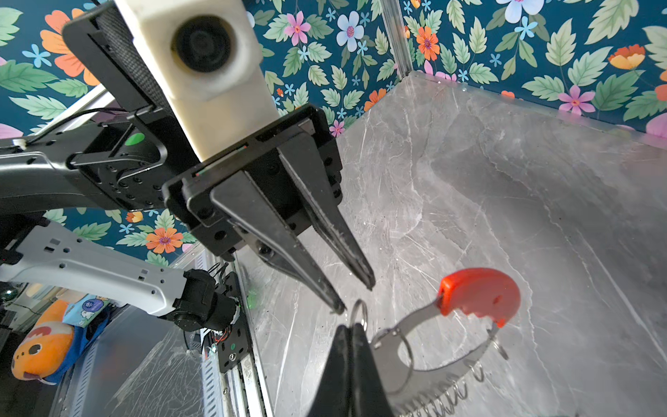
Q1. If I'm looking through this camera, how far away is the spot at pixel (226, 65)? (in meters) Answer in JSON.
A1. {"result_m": 0.102}

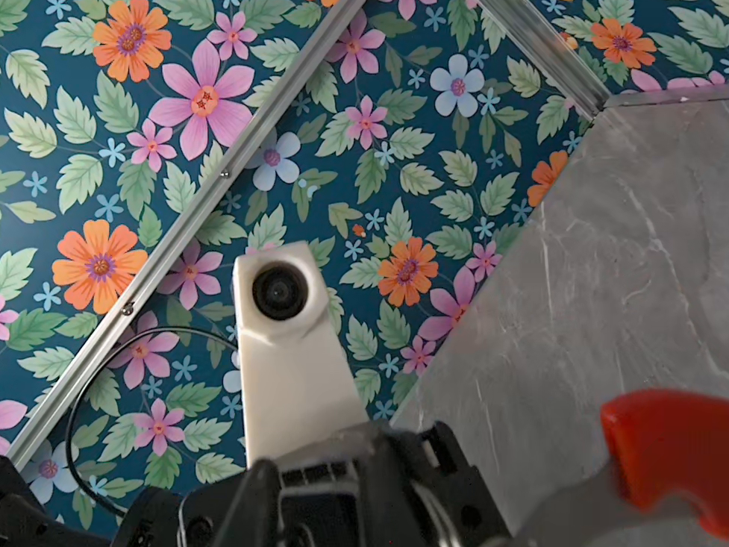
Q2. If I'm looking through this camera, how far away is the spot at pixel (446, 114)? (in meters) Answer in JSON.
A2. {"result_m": 0.761}

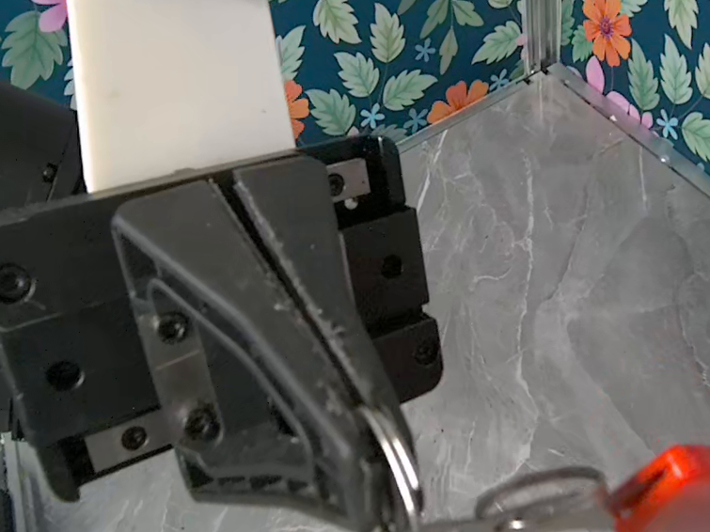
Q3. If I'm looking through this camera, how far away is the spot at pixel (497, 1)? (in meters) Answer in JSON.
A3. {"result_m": 0.794}

